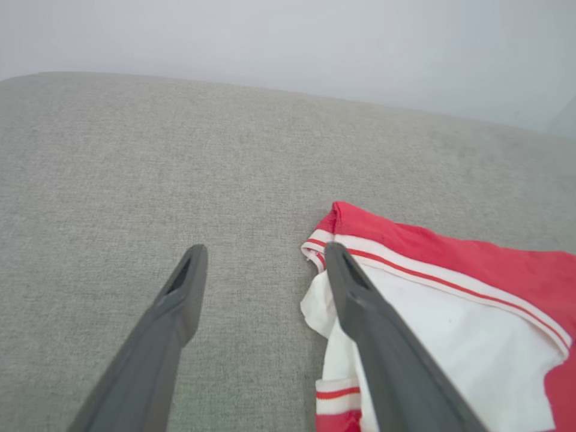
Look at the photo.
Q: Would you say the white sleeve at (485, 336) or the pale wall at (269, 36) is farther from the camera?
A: pale wall
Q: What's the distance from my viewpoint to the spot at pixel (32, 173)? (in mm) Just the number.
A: 225
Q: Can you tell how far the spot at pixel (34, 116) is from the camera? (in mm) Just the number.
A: 277
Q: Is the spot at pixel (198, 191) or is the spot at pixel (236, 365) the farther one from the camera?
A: spot at pixel (198, 191)
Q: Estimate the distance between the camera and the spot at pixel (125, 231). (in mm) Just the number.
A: 202
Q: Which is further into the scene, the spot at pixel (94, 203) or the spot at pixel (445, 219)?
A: spot at pixel (445, 219)
